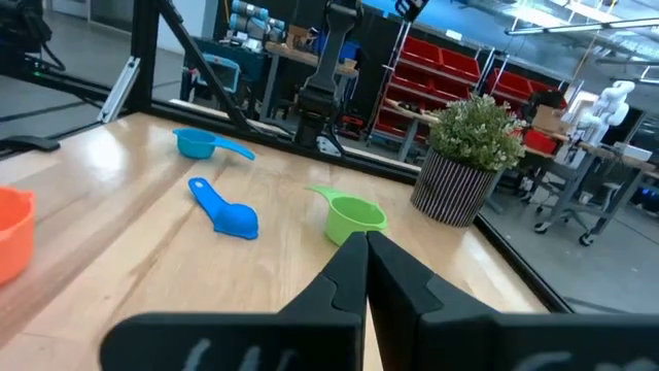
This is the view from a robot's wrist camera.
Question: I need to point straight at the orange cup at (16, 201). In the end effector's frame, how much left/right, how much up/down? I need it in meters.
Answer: You'd move 0.271 m to the left and 0.051 m down.

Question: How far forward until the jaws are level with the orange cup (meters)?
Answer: 0.155 m.

